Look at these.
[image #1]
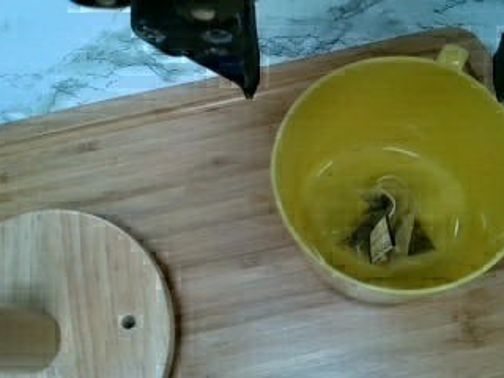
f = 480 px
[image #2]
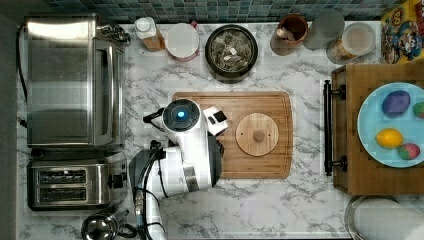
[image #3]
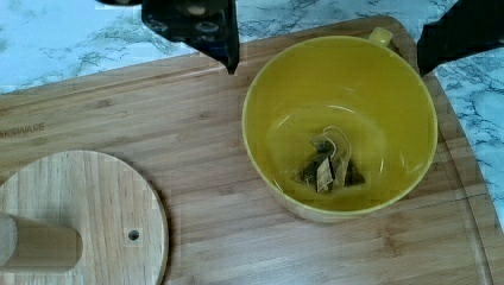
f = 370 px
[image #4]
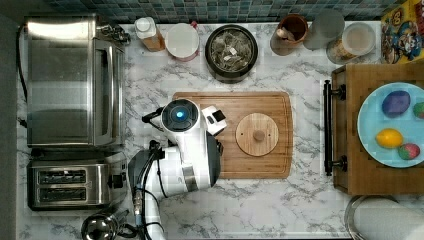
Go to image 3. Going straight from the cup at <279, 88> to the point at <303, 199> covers 82mm.
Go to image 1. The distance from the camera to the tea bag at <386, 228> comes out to 248mm.
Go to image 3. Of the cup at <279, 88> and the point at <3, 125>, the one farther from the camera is the point at <3, 125>.
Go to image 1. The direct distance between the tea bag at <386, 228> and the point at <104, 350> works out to 157mm.
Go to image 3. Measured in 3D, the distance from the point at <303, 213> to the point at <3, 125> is 272mm.
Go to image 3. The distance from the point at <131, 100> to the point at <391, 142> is 216mm.
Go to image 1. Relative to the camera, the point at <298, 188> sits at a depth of 267mm.
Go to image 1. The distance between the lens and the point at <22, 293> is 271mm.
